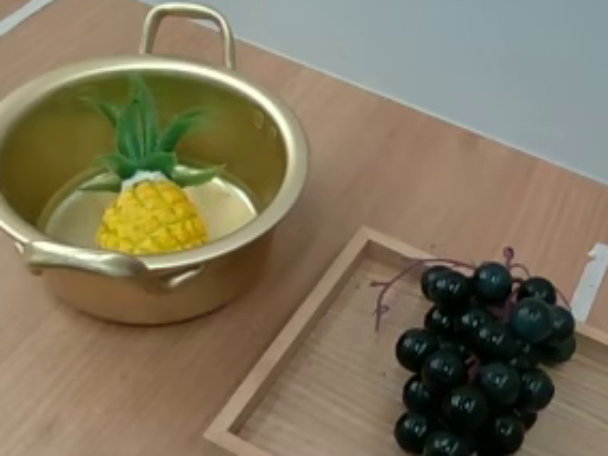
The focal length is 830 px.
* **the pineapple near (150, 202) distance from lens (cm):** 43
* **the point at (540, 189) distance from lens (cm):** 54
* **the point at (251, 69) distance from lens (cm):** 61
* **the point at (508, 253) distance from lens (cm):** 49
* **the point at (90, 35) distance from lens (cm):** 63
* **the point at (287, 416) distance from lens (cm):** 40
